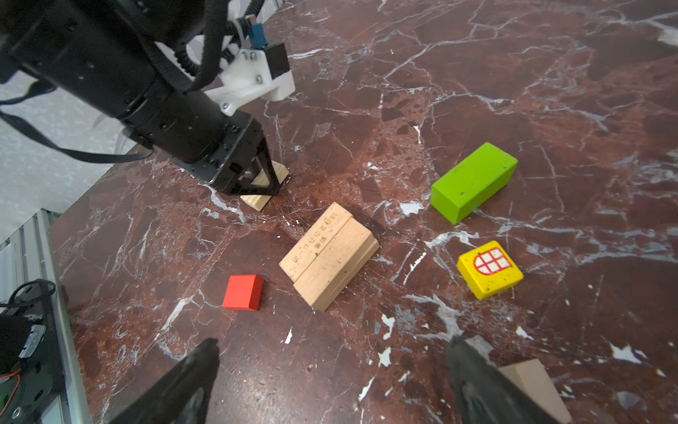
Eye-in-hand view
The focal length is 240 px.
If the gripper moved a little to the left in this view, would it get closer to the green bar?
no

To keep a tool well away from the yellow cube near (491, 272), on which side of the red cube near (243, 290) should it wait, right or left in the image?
left

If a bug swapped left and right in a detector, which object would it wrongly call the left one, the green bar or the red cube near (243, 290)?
the green bar

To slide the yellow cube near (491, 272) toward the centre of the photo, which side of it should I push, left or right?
right

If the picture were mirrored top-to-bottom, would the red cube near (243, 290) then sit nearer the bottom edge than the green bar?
no

